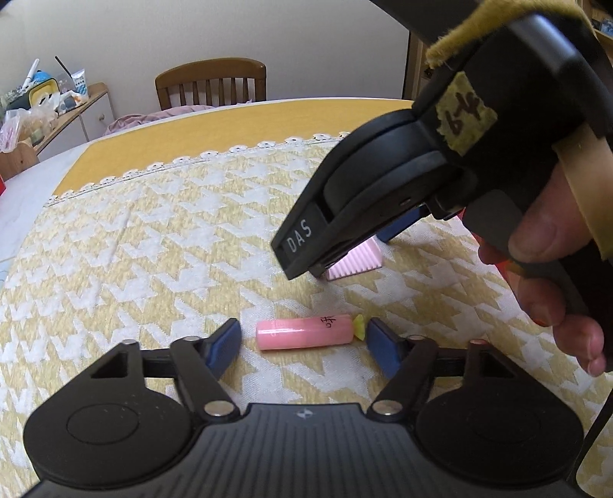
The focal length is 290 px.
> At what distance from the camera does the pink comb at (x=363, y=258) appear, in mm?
201 millimetres
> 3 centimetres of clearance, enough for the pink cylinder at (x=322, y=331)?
yes
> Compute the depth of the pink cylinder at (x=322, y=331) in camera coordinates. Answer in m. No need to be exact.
0.15 metres
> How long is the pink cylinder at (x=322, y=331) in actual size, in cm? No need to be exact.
5 centimetres
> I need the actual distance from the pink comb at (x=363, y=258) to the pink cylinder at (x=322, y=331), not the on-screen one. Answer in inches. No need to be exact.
3 inches
